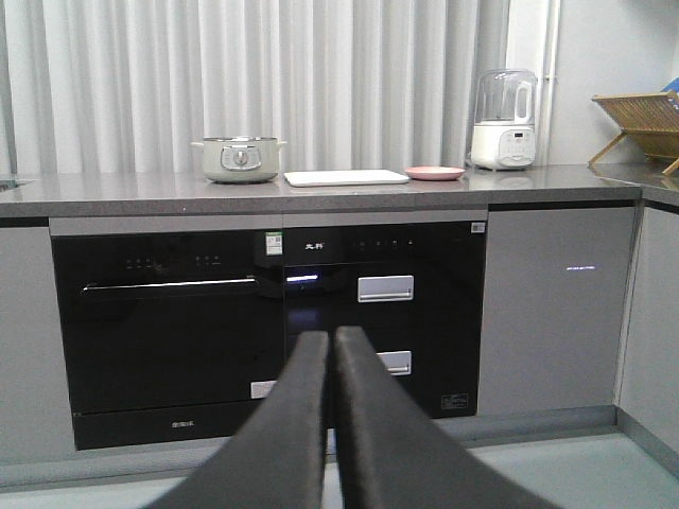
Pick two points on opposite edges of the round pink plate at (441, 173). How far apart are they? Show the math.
Physical size ≈ 17.9 cm
Edges: (406, 173), (463, 173)
Size in the image = 463 - 406 = 57 px
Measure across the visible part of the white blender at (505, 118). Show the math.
Physical size ≈ 20.8 cm
Edges: (476, 118), (533, 119)
Size in the image = √((533 - 476)² + (119 - 118)²) = 57 px
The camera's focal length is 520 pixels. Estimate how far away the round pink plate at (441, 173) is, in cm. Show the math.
Distance from the camera = focal length × physical size / size in the image = 520 × 17.9 / 57 = 163.3 cm
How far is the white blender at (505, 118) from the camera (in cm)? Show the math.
Distance from the camera = focal length × physical size / size in the image = 520 × 20.8 / 57 = 189.8 cm
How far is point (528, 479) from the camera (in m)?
1.52
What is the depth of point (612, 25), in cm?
205.6
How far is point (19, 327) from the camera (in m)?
1.37
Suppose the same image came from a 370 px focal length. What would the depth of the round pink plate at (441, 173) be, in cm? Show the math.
Distance from the camera = focal length × physical size / size in the image = 370 × 17.9 / 57 = 116.2 cm
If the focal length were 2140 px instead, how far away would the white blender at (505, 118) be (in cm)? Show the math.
Distance from the camera = focal length × physical size / size in the image = 2140 × 20.8 / 57 = 780.9 cm
